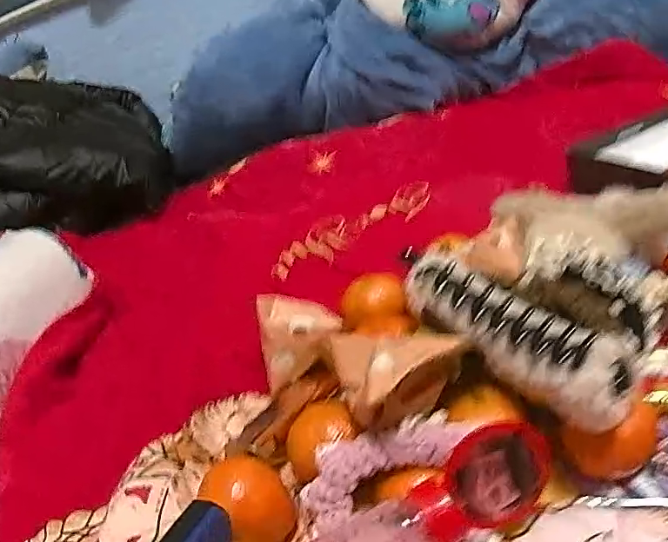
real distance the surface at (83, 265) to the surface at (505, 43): 0.69 metres
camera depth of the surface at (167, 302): 0.42 metres
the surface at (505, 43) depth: 0.77 metres
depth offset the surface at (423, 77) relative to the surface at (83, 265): 0.32 metres
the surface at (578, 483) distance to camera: 0.18 metres
